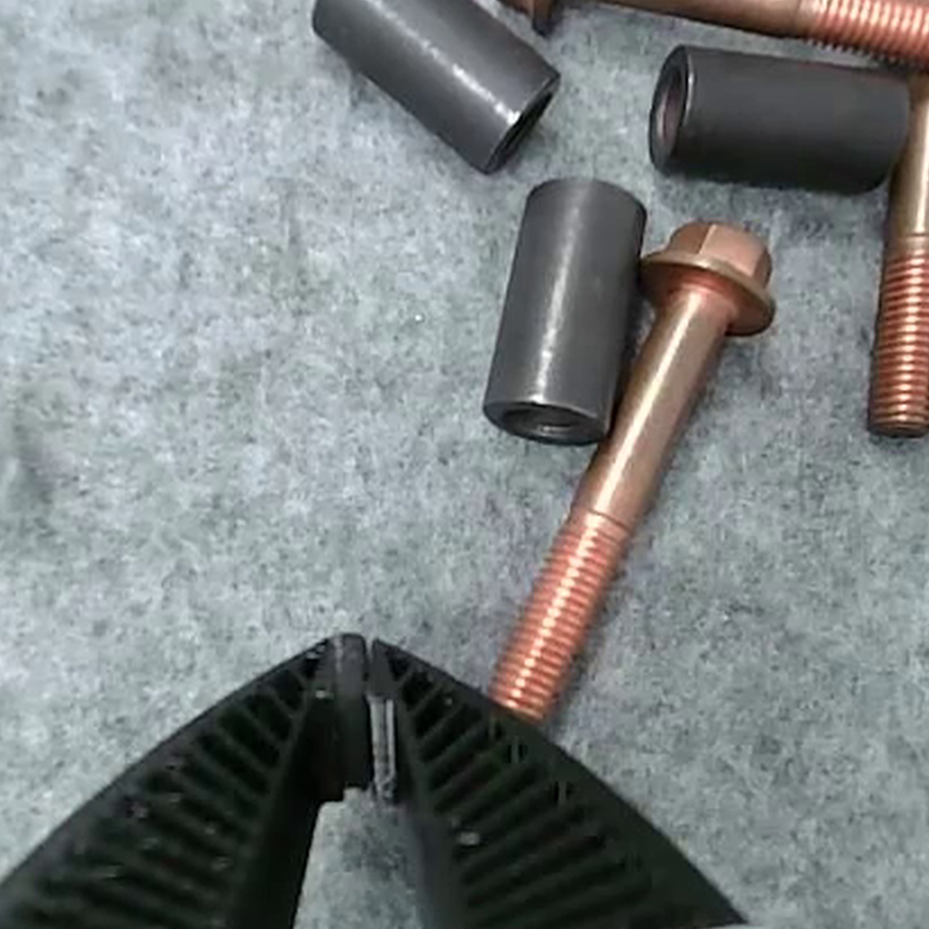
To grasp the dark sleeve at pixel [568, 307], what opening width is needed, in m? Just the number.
0.018
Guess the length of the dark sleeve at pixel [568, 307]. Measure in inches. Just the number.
1.4
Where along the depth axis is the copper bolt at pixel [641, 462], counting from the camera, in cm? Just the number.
14.4
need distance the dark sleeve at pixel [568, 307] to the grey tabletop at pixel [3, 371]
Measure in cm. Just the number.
8.1
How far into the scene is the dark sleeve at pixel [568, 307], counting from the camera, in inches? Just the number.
5.4
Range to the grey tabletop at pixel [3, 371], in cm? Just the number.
14.9
